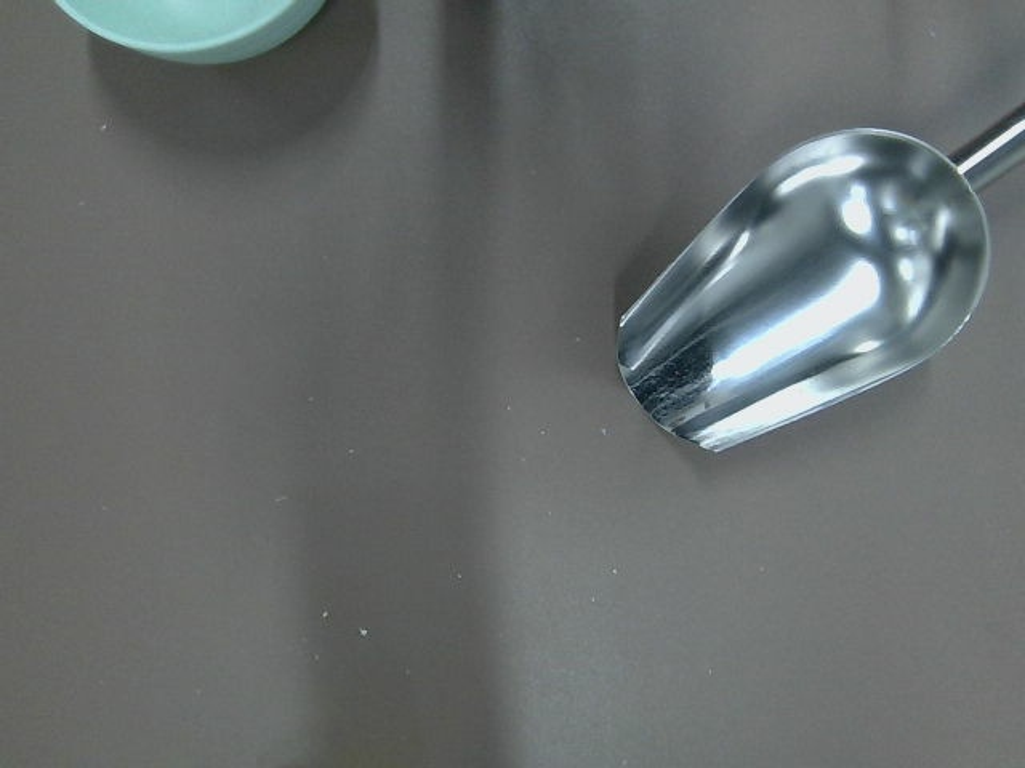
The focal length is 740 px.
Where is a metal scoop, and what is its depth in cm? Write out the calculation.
Location: (803, 288)
Opposite edges: (782, 155), (887, 379)
Span in the image = √((887 − 782)² + (379 − 155)²) = 247 px
Real span ≈ 10.1 cm
Depth = focal length × real span ÷ span in the image = 740 × 10.1 ÷ 247 = 30.3 cm
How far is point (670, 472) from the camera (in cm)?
32.8
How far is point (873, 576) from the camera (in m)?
0.325
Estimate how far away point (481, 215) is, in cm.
32.8
